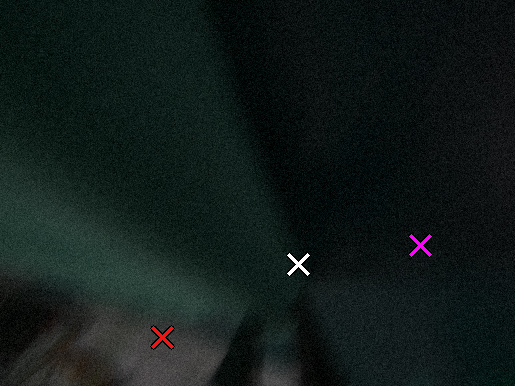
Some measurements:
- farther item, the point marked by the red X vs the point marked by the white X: the point marked by the red X
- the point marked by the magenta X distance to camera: 7.3 centimeters
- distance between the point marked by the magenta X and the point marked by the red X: 28.6 centimeters
